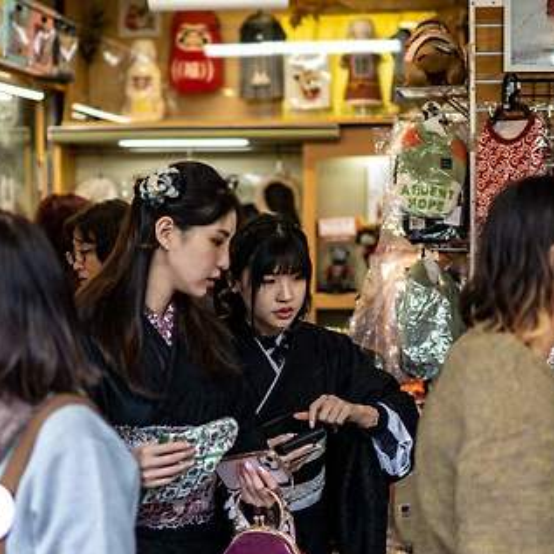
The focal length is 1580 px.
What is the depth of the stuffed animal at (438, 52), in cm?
545.3
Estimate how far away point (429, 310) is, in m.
4.95
